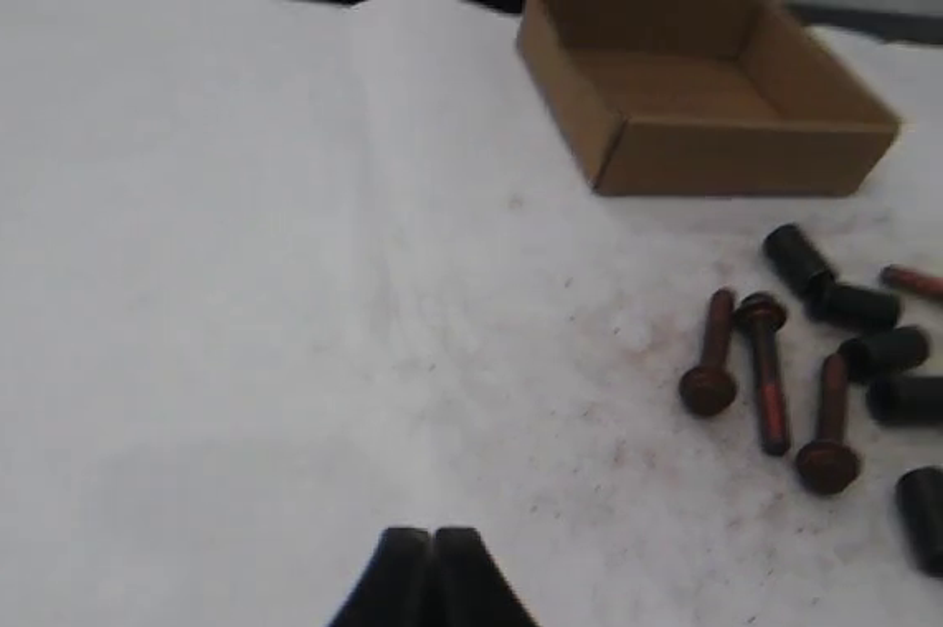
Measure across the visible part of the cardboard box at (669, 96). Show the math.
Actual size ≈ 16.7 cm
Endpoints: (545, 96), (875, 98)
Size in pixels = √((875 − 545)² + (98 − 96)²) = 330 px
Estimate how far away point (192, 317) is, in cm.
28.8
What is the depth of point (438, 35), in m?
0.480
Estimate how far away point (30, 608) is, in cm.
21.0
